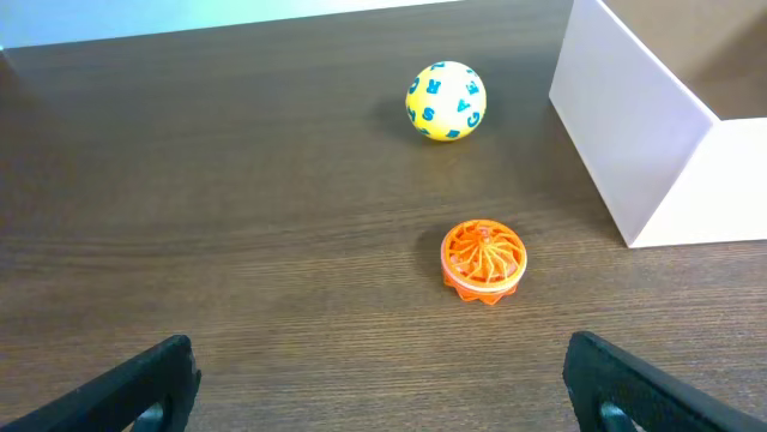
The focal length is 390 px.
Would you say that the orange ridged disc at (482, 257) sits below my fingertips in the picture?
no
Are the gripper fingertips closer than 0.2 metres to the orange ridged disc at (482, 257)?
yes
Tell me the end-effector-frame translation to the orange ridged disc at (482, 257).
right: 0.059 metres, then down: 0.053 metres, then forward: 0.129 metres
